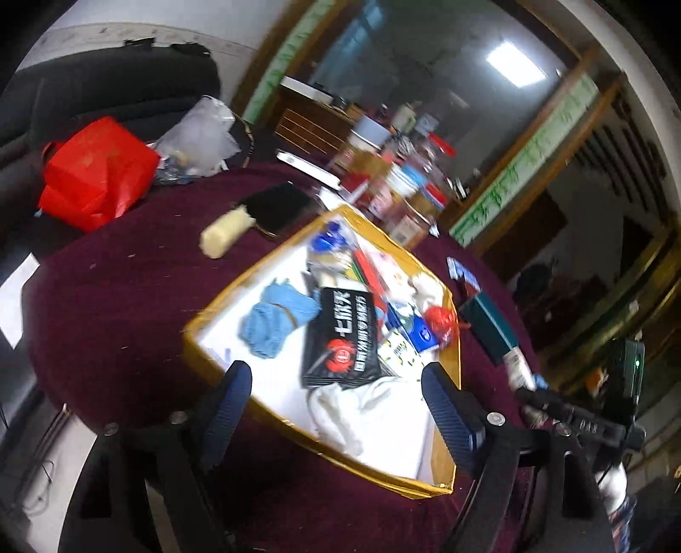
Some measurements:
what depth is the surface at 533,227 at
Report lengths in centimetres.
The depth is 388.4 cm.
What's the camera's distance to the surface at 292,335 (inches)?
The depth is 8.8 in.
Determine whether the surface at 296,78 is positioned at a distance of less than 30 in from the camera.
No.
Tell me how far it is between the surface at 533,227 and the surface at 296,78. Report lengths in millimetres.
I get 4928 mm.
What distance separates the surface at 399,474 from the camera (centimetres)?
The surface at 399,474 sits about 18.4 cm away.
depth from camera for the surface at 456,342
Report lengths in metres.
The camera is 0.306 m from the surface at 456,342.
